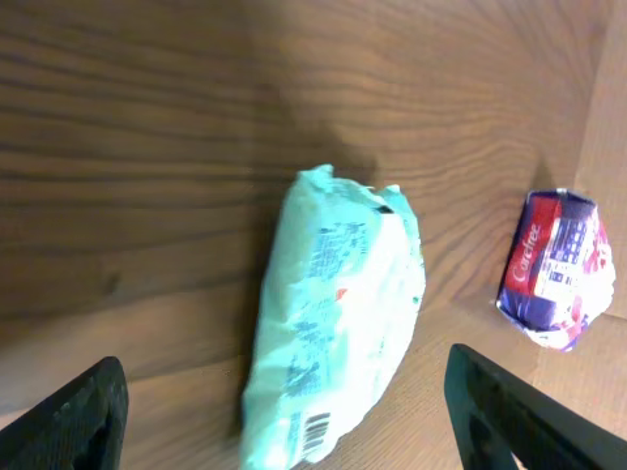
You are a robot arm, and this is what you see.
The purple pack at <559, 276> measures 96 mm across.
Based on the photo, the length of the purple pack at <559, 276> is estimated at 138 mm.
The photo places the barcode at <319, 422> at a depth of 144 mm.
